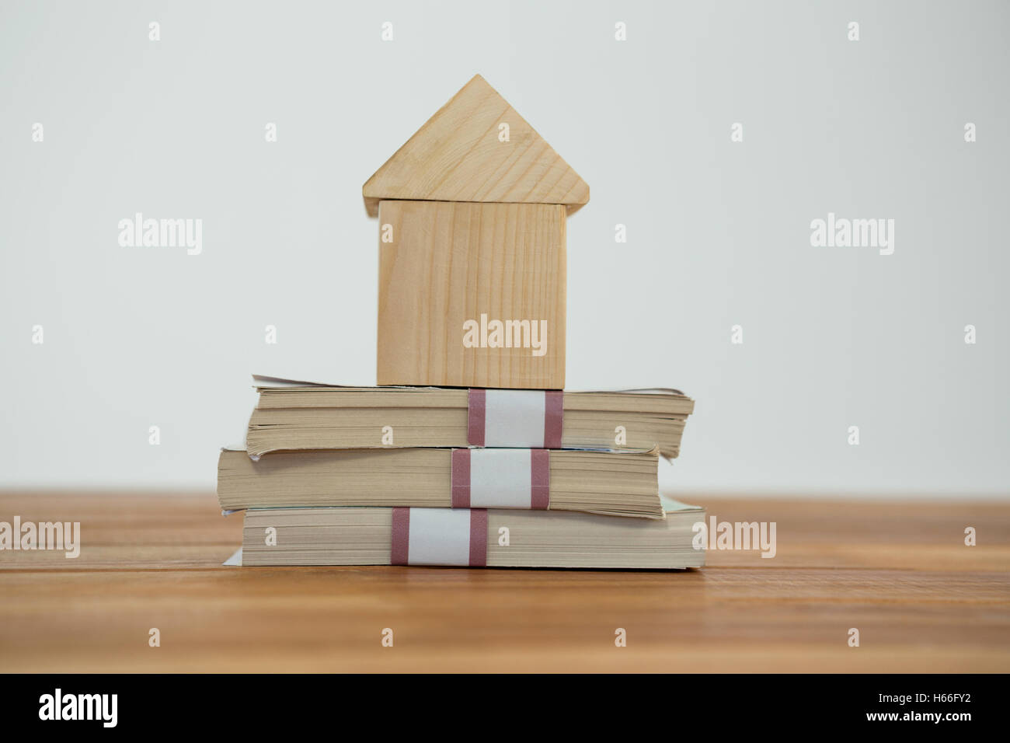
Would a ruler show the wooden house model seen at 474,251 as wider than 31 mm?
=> yes
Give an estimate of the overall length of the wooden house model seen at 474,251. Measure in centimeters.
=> About 10.6 cm, I think.
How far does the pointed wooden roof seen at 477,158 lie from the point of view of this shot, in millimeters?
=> The pointed wooden roof seen at 477,158 sits about 402 mm away.
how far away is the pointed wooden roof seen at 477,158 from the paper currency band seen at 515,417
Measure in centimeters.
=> I'd say 9.1 cm.
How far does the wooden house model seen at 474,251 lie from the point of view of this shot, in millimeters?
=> Close to 402 mm.
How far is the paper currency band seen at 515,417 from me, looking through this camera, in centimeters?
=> That's 38.7 cm.
